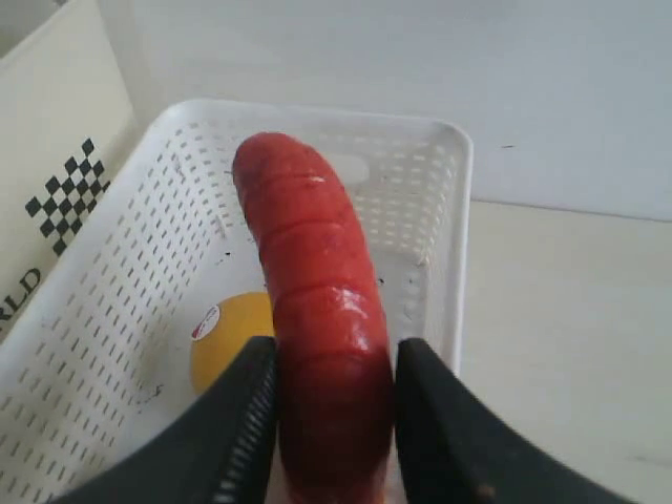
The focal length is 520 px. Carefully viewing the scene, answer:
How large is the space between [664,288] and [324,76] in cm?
20.6

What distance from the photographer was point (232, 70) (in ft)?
0.936

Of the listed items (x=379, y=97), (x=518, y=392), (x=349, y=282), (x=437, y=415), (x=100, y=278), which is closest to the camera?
(x=437, y=415)

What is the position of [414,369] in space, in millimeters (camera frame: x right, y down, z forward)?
(15, 25, 94)

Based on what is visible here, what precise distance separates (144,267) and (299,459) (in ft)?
0.615

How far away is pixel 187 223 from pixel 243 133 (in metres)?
0.056

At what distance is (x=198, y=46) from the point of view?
279 mm

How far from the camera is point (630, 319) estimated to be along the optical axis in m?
0.258

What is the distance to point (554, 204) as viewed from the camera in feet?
0.997

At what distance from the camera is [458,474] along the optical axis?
66 millimetres

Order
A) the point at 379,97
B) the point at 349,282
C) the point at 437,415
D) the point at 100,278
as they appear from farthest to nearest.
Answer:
the point at 379,97 → the point at 100,278 → the point at 349,282 → the point at 437,415

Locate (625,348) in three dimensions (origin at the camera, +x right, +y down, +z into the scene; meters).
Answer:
(0.138, 0.055, 0.249)

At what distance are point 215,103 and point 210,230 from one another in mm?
79

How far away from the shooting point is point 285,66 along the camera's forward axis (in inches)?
10.84

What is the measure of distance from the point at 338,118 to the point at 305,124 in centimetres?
1.7

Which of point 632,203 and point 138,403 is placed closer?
point 138,403

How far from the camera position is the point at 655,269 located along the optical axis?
0.275 meters

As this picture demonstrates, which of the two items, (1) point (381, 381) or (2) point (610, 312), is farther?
(2) point (610, 312)

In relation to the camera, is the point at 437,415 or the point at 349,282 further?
the point at 349,282

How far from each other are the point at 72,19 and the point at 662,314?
0.299 m

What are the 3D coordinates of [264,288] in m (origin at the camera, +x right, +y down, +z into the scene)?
(-0.038, 0.031, 0.281)

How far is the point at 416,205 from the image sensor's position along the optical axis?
0.261m

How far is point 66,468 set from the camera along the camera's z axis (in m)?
0.201
